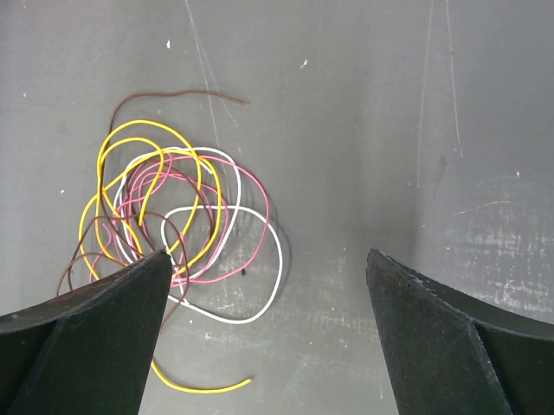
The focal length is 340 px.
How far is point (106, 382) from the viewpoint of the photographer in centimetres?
9.0

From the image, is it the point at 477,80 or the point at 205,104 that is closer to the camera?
the point at 477,80

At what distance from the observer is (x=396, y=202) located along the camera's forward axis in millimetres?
199

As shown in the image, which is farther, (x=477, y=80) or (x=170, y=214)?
(x=170, y=214)

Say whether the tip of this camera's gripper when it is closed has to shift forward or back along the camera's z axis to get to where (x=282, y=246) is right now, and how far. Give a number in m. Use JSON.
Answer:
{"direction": "forward", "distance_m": 0.076}

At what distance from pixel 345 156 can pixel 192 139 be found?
11.4 centimetres

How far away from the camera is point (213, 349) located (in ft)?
0.799

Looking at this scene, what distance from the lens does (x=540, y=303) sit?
0.173 metres

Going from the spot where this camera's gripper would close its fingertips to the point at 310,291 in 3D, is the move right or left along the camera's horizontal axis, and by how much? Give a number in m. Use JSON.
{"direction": "right", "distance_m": 0.025}

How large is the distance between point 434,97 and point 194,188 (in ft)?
0.544

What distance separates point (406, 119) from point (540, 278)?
110 mm

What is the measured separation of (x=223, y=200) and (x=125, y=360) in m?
0.148

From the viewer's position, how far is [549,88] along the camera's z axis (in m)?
0.172

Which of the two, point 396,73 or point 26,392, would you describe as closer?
point 26,392

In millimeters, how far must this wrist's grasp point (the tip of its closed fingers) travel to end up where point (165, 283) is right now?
44

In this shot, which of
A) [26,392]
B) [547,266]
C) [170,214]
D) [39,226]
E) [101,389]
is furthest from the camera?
[39,226]

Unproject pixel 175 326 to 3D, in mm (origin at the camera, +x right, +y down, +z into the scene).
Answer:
(-77, 88, 256)

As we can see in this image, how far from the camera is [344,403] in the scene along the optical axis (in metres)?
0.209

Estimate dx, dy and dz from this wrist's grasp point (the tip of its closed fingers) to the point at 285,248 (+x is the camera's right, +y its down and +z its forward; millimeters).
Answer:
(9, 5, 75)

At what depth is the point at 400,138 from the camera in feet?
0.651

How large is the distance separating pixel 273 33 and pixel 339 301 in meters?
0.182

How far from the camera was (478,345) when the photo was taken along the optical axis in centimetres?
6.9

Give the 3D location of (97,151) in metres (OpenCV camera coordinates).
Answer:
(-0.152, -0.050, 0.286)

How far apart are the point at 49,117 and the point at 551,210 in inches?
15.14

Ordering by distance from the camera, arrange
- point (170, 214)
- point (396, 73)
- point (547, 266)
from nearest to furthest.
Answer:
1. point (547, 266)
2. point (396, 73)
3. point (170, 214)

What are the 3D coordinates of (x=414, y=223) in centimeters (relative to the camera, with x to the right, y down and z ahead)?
(7.9, 0.8, 19.5)

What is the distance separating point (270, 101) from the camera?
22.8 centimetres
